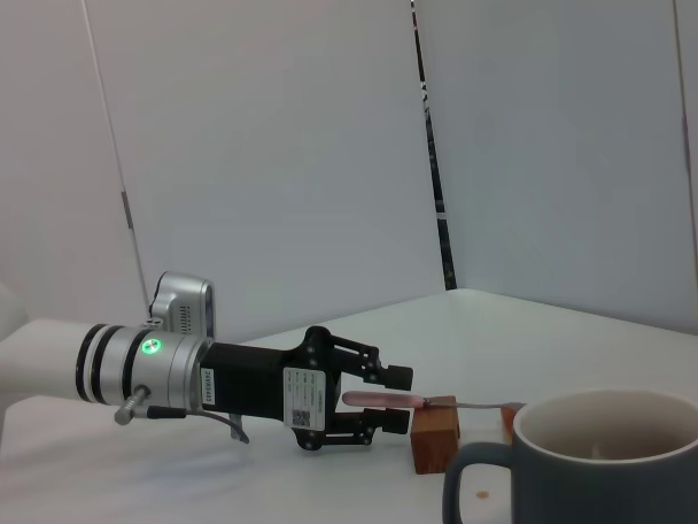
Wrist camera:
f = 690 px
Q1. So is the spot at (153,487) further from the camera than 100cm, would you say?
[A] Yes
[B] No
A1. B

Q2. Tell me whether the spot at (365,259) is closer to the camera than the spot at (504,64).
[A] No
[B] Yes
A2. A

Q3. What depth would a depth sensor at the camera report for the spot at (487,287)?
[A] 49.5cm
[B] 93.3cm
A3. B

Q4. The spot at (526,14) and the spot at (432,45): which of them is farther from the lens?
[A] the spot at (432,45)
[B] the spot at (526,14)
A4. A

Q5. what is distance of the spot at (256,384) to the camera
[A] 72.4cm
[B] 48.7cm
A5. B

